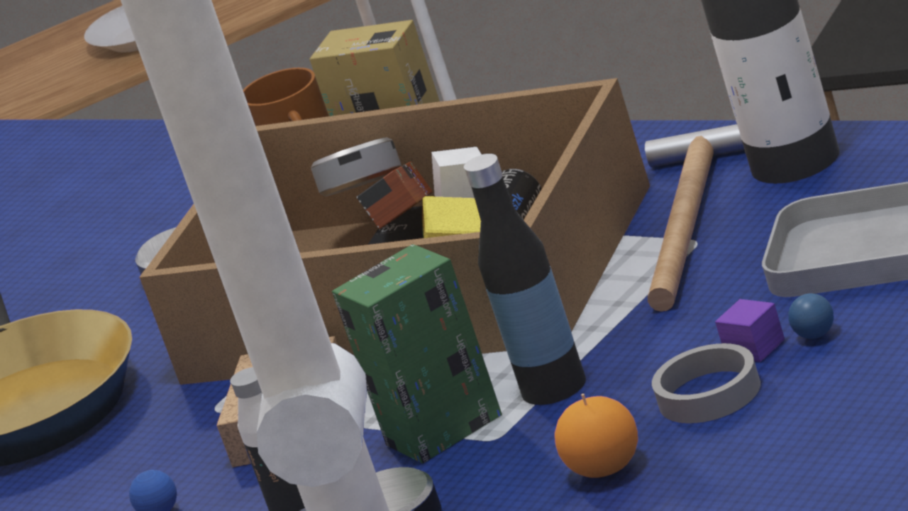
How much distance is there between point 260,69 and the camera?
21.834 ft

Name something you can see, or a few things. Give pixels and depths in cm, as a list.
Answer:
- ball [152, 492]: 325.8 cm
- box [394, 194]: 340.7 cm

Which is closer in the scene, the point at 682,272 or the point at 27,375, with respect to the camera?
the point at 682,272

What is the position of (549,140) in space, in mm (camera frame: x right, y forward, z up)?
(93, 3583, 112)

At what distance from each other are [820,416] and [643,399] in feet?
0.612

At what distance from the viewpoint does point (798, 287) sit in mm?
3291

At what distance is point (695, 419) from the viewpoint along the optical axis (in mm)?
3145

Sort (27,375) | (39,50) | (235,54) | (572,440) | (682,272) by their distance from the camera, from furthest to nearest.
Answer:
(235,54), (39,50), (27,375), (682,272), (572,440)

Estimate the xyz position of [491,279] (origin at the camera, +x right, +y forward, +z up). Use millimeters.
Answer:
(33, 3208, -21)

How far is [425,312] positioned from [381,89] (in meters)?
0.530

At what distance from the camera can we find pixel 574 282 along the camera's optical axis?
3.382m

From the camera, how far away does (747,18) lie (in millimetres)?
3429

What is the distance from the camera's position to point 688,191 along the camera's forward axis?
3.495 meters

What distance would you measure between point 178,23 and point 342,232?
0.928 meters

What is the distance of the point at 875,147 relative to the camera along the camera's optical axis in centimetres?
351.7

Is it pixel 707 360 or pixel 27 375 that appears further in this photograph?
pixel 27 375

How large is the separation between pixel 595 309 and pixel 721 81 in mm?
2661

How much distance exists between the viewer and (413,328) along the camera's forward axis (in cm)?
318.8
